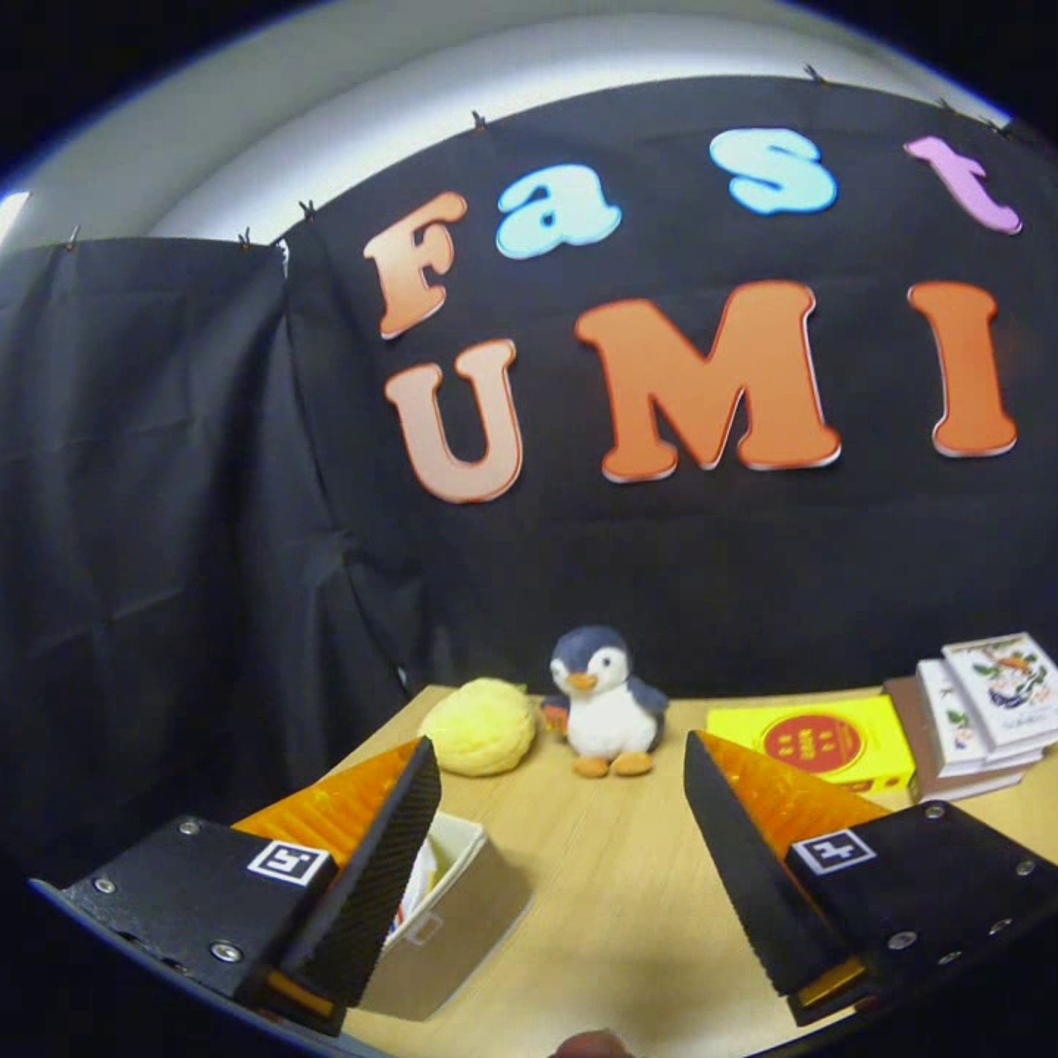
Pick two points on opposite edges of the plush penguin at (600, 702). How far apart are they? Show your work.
Physical size ~ 12.6 cm
Opposite edges: (566, 710), (659, 691)
Apparent size = sqrt((659 - 566)**2 + (710 - 691)**2) = 95 px
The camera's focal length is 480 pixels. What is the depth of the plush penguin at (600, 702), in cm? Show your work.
Depth = focal length * physical size / apparent size = 480 * 12.6 / 95 = 63.7 cm
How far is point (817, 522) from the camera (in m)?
0.658
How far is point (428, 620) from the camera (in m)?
1.148
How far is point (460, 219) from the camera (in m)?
0.753
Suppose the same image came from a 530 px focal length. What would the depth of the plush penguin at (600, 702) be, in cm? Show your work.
Depth = focal length * physical size / apparent size = 530 * 12.6 / 95 = 70.3 cm
